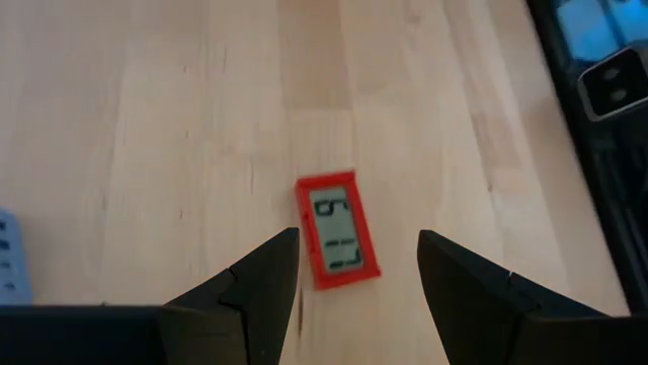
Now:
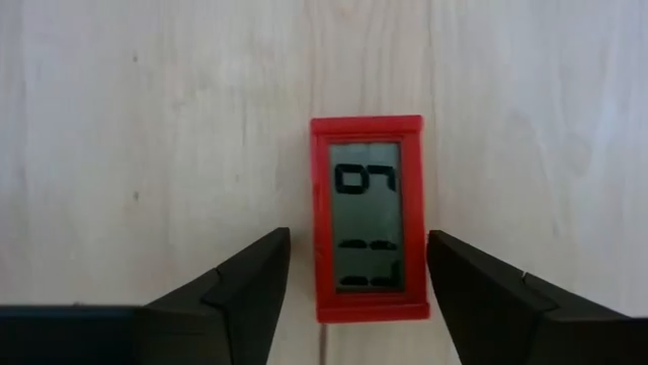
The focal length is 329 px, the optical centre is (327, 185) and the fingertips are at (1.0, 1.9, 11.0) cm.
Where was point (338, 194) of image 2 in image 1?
[318, 217]
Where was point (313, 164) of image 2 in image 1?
[301, 202]
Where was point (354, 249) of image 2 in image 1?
[333, 245]
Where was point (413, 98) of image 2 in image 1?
[347, 163]
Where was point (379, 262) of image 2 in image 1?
[348, 251]
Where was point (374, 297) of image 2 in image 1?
[348, 271]
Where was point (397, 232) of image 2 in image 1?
[353, 233]
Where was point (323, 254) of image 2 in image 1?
[316, 252]
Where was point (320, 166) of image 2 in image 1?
[306, 203]
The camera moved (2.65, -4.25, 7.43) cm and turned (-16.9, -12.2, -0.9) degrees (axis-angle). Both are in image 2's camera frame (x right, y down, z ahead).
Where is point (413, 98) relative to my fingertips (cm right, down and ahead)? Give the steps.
Match in image 1: (347, 163)
Lens distortion: small
With the camera's turn undone = (347, 163) rotated by (16.9, 12.2, 0.9) degrees = (425, 58)
Parallax in y = 58 − 98 = -40 px
Pixels from centre = 58 − 185 = -127 px
Depth = (focal length × move down − pixels from centre × move ahead) / parallax = (329 × (-4.25) − (-127) × 7.43) / (-40) = (-1398.25 − (-943.61)) / (-40) = -454.64 / (-40) = 11.4 cm
Right of the camera = (x − centre x) × depth / focal length = (413 − 327) × 11.4 / 329 = 3.0 cm
Down from the camera = (y − centre y) × depth / focal length = (98 − 185) × 11.4 / 329 = -3.0 cm
From the fingertips = (right, down, depth) − fingertips = (3.0, -3.0, 11.4) − (1.0, 1.9, 11.0) = (2.0, -4.9, 0.4) cm
Between the fingers? no
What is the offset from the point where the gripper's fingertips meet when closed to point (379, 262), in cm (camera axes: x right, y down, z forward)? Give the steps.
Match in image 1: (348, 251)
Lens distortion: small
With the camera's turn undone = (348, 251) rotated by (16.9, 12.2, 0.9) degrees = (420, 154)
Parallax in y = 154 − 262 = -108 px
Pixels from centre = 154 − 185 = -31 px
Depth = (focal length × move down − pixels from centre × move ahead) / parallax = (329 × (-4.25) − (-31) × 7.43) / (-108) = (-1398.25 − (-230.33)) / (-108) = -1167.92 / (-108) = 10.8 cm
Right of the camera = (x − centre x) × depth / focal length = (379 − 327) × 10.8 / 329 = 1.7 cm
Down from the camera = (y − centre y) × depth / focal length = (262 − 185) × 10.8 / 329 = 2.5 cm
From the fingertips = (right, down, depth) − fingertips = (1.7, 2.5, 10.8) − (1.0, 1.9, 11.0) = (0.7, 0.6, -0.2) cm
Between the fingers? yes
